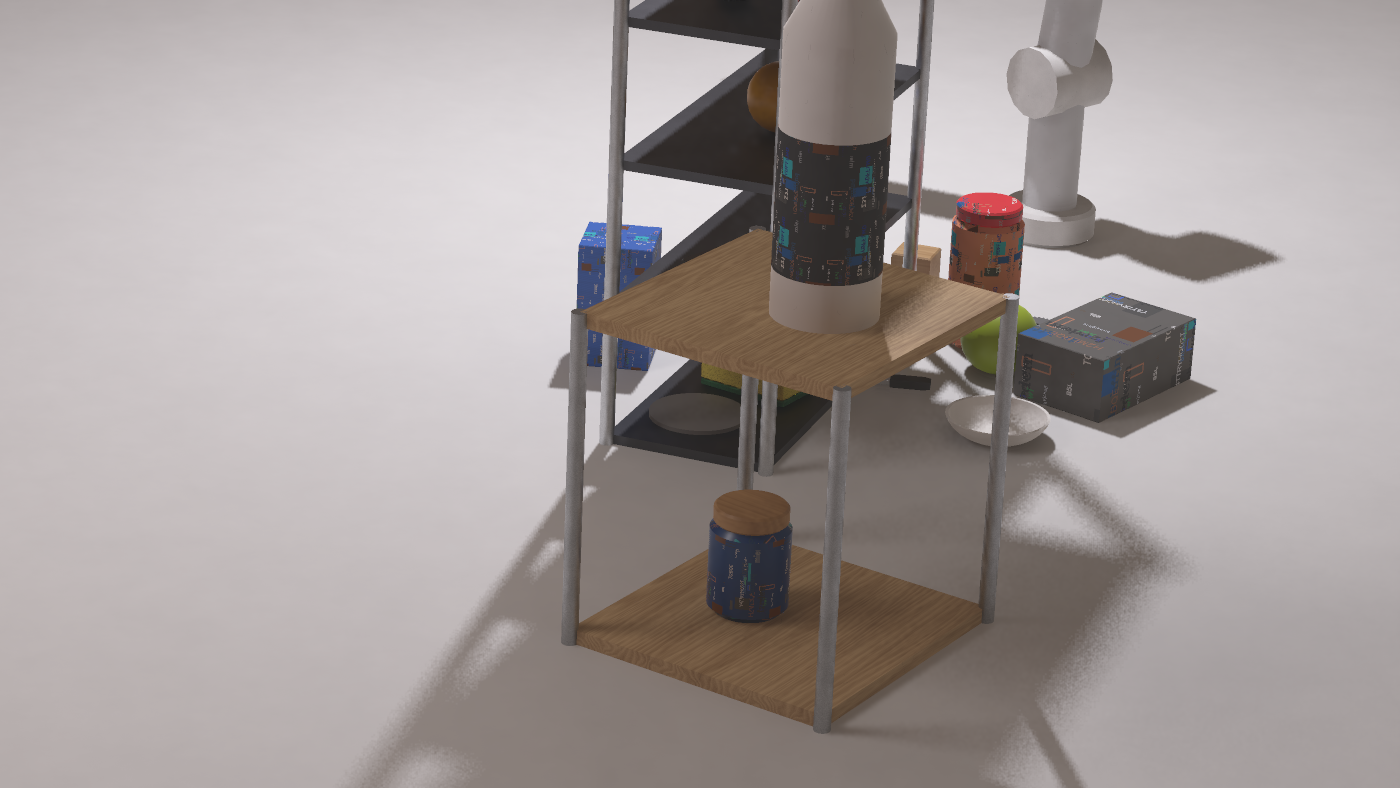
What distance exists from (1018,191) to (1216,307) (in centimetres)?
30.3

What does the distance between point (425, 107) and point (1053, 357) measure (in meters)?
1.06

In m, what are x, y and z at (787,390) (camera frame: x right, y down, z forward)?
(0.082, -0.003, 3.537)

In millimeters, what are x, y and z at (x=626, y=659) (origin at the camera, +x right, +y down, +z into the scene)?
(-59, 214, 3053)

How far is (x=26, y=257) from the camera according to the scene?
151.63 inches

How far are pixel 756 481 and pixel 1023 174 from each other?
3.073 feet

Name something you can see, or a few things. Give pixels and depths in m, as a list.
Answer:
- USB stick [908, 382]: 3.617 m
- coaster [696, 413]: 3.508 m

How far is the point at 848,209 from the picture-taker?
2.91 meters

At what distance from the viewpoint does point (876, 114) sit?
2.90 m

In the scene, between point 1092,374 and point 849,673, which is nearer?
point 849,673

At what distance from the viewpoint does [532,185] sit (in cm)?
412.1

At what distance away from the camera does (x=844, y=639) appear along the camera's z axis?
3.08 meters

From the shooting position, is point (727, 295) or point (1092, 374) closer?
point (727, 295)

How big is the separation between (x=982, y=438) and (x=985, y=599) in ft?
1.18

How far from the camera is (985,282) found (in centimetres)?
368.3

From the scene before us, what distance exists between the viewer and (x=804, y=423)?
3.51 meters

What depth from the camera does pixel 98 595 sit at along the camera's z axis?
3.13m
